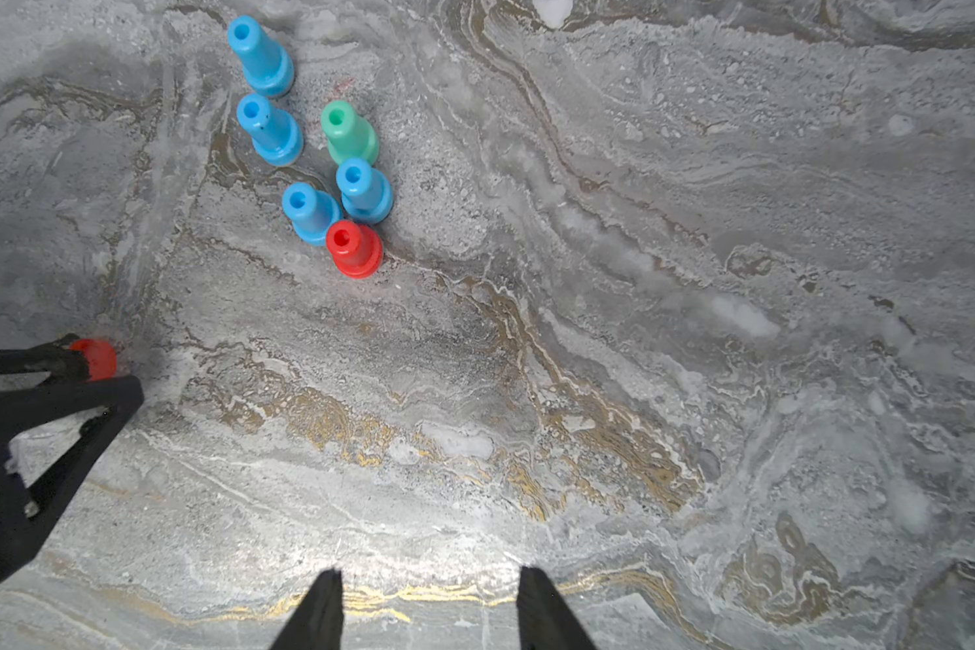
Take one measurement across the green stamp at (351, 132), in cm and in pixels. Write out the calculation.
True size ≈ 2.5 cm
Endpoints: (326, 140), (373, 127)
Apparent size = √((373 − 326)² + (140 − 127)²) = 49 px
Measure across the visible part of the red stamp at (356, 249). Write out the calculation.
True size ≈ 3.2 cm
Endpoints: (341, 220), (370, 275)
Apparent size = √((370 − 341)² + (275 − 220)²) = 62 px
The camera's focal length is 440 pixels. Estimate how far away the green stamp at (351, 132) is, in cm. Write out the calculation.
Depth = focal length × true size ÷ apparent size = 440 × 2.5 ÷ 49 = 22.4 cm
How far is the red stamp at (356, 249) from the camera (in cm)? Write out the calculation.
Depth = focal length × true size ÷ apparent size = 440 × 3.2 ÷ 62 = 22.7 cm
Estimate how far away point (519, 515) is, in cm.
22.9
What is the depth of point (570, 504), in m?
0.227
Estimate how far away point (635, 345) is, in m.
0.226
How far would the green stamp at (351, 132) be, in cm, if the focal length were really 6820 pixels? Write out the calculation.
Depth = focal length × true size ÷ apparent size = 6820 × 2.5 ÷ 49 = 348.0 cm
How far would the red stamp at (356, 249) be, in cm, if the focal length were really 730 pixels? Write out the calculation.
Depth = focal length × true size ÷ apparent size = 730 × 3.2 ÷ 62 = 37.7 cm
